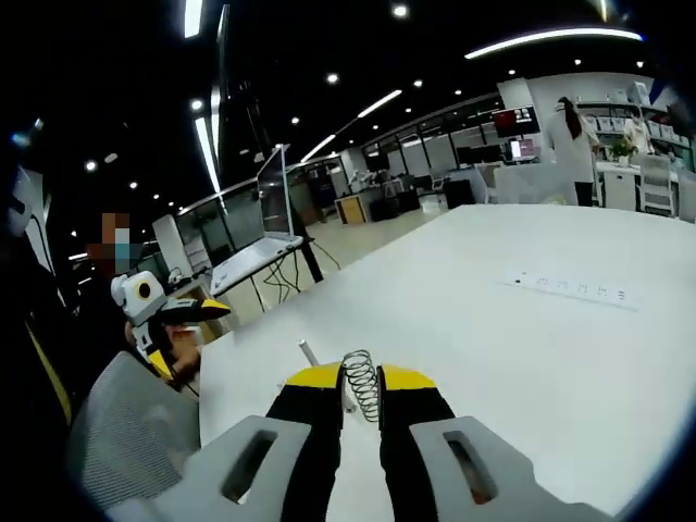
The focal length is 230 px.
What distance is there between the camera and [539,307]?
0.270 metres

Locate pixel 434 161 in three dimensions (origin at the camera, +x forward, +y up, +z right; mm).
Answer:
(5173, 2643, 1954)

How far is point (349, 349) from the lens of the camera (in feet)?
1.152

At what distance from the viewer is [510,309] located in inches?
11.76

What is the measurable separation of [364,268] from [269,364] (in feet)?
1.270

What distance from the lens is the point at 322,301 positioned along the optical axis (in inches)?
21.41

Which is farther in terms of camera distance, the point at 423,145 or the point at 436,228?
the point at 423,145

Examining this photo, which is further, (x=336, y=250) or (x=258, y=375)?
(x=336, y=250)

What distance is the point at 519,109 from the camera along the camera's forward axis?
1.834 m

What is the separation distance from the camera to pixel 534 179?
82.6 centimetres

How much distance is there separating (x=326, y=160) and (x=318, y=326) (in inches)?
209.36

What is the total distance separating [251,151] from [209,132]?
221.0 centimetres

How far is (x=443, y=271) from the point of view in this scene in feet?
1.617

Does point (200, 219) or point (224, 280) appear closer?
point (224, 280)

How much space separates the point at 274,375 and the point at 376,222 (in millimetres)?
5084

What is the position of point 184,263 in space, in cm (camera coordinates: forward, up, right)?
(472.8, 6.0, -445.3)

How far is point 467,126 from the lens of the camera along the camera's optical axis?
4.518 m

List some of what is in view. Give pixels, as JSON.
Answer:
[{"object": "small steel coil spring", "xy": [362, 386]}]
